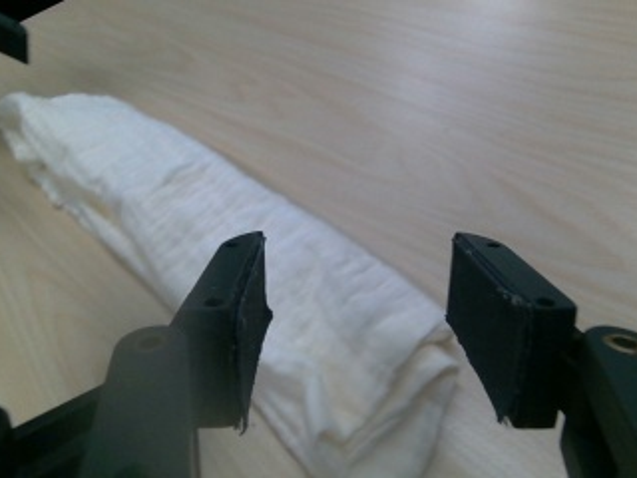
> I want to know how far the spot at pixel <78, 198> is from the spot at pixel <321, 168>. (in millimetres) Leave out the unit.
140
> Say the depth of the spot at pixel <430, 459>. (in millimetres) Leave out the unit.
142
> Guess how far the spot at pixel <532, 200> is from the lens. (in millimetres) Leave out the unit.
200
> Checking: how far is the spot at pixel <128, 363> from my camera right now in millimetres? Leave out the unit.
63
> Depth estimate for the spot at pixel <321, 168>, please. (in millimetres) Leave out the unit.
239
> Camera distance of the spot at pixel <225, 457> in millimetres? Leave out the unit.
152
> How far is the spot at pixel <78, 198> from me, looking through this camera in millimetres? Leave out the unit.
247
